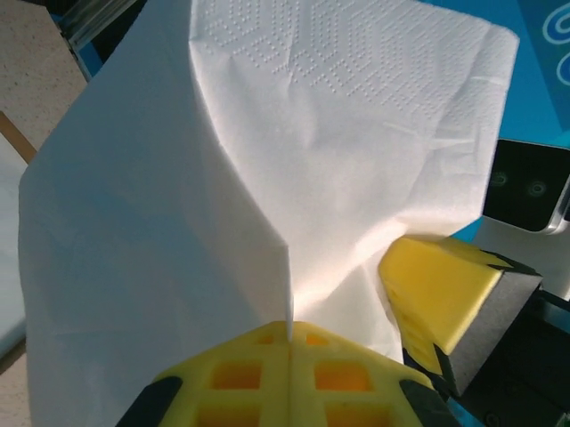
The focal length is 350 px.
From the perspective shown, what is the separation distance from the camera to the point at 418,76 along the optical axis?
112mm

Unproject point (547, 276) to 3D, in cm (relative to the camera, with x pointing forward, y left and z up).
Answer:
(16.7, -12.7, -3.1)

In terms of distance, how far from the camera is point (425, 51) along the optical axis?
0.11 meters

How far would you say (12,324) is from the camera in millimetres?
336

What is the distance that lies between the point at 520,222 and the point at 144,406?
178 millimetres

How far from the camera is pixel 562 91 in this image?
436 millimetres

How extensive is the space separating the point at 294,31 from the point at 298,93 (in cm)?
1.7

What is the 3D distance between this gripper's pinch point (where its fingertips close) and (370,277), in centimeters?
4.2

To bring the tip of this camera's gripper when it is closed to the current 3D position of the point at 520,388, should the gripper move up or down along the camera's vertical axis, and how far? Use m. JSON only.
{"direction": "down", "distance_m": 0.038}

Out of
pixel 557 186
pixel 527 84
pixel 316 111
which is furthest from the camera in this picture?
pixel 527 84

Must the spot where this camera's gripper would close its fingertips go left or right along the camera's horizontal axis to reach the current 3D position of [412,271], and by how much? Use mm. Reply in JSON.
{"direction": "right", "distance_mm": 44}

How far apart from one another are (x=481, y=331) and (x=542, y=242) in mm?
74

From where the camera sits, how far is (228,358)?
7.0 centimetres

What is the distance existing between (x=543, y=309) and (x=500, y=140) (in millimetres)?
85

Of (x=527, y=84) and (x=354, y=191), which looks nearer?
(x=354, y=191)

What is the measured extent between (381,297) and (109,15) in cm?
67.8

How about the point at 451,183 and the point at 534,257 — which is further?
the point at 534,257

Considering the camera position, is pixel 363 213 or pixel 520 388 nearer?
pixel 363 213

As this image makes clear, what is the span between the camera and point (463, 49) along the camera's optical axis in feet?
0.39

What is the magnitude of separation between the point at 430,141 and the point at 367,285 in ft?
0.17

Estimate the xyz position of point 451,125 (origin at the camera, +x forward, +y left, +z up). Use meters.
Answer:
(0.115, -0.056, 0.029)

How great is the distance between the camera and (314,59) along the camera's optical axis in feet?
0.32

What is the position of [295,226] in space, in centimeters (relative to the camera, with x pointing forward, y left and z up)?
(9.9, -0.3, -0.4)

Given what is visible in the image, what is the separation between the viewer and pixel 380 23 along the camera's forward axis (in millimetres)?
107

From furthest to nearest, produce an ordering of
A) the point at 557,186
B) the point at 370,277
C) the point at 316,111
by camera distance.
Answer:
the point at 557,186 → the point at 370,277 → the point at 316,111

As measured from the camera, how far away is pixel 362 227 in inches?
4.26

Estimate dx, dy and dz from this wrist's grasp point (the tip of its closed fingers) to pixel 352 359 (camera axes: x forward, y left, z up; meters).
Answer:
(-0.023, -0.012, 0.005)
